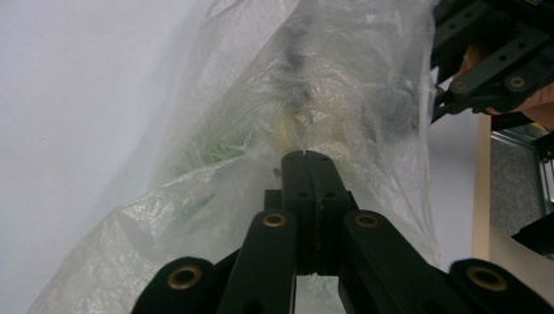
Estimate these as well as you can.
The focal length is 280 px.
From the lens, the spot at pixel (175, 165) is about 23.1 cm away.
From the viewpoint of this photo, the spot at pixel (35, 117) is 22.9 cm away.
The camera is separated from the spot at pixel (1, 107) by 22.7 cm.
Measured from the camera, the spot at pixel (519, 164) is 115.8 cm away.
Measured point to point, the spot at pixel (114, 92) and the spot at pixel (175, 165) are 9.3 cm apart.
